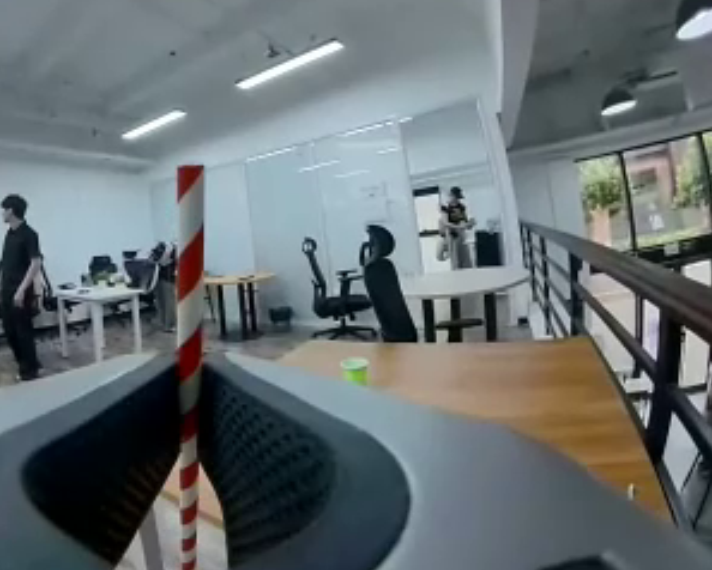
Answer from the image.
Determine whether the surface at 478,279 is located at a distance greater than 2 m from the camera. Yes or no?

yes

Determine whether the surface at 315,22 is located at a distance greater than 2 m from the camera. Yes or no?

yes

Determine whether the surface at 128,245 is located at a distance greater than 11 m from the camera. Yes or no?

no

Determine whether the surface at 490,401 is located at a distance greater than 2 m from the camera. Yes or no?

no

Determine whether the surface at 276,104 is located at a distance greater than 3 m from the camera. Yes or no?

yes

